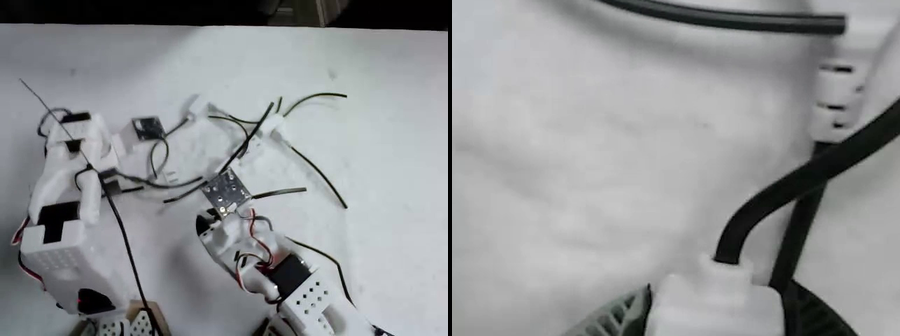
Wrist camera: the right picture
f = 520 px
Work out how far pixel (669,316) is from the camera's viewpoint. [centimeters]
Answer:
It's about 10.0 cm away.
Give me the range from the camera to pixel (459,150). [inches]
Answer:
That's 4.8 in.
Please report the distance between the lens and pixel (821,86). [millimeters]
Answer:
The camera is 107 mm from pixel (821,86).
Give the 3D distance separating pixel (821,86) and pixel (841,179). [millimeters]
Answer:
It comes to 24 mm.
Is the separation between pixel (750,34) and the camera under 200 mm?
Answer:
Yep.
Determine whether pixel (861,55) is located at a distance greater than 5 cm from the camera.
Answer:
Yep.
